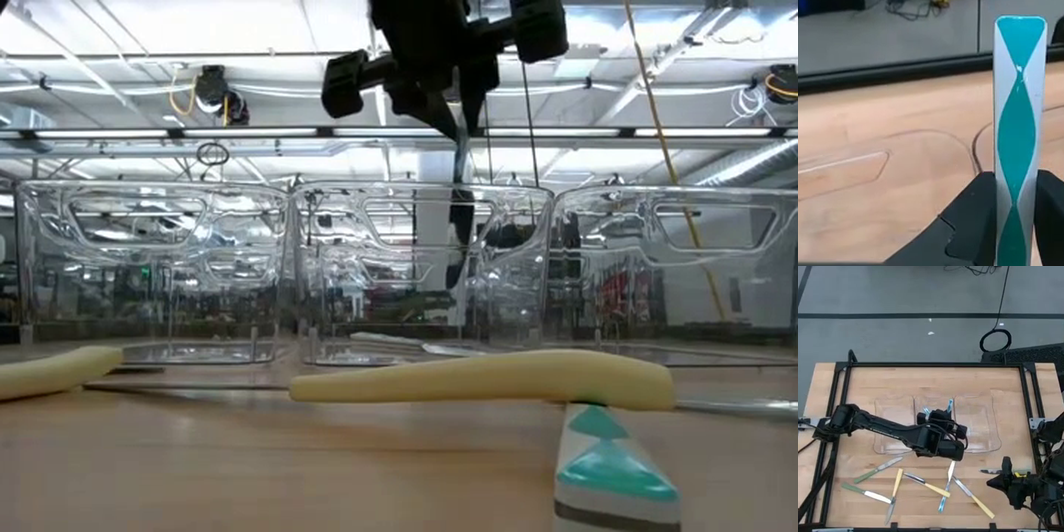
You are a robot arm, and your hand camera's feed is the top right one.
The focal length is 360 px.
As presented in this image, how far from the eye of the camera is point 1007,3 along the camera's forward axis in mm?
2662

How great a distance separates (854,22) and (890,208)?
2200mm

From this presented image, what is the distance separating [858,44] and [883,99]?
1.820m

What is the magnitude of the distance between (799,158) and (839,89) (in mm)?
114

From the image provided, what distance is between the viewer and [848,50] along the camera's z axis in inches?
82.61

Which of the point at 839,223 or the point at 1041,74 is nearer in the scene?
the point at 1041,74

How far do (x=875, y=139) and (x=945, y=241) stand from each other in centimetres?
32.3

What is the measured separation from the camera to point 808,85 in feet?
1.404

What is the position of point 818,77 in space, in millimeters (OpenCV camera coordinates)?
(-129, -65, 433)

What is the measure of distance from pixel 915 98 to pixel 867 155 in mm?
104

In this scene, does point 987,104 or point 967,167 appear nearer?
point 967,167

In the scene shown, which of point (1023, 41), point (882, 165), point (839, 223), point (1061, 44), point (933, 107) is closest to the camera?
point (1023, 41)

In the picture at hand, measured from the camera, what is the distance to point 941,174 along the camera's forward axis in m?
0.350

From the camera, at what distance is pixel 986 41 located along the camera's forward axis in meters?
2.243

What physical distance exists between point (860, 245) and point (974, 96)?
0.755ft

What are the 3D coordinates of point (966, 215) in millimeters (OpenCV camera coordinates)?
(8, 17, 74)

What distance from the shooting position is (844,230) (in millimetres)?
304

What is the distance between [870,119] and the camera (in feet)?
1.328

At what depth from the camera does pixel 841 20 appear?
2345 millimetres

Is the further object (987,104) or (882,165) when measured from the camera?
(987,104)

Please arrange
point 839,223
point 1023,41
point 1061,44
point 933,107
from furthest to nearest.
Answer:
1. point 1061,44
2. point 933,107
3. point 839,223
4. point 1023,41

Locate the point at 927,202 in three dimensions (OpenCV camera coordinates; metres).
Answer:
(-0.002, 0.063, 0.326)

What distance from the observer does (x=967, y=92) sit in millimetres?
449
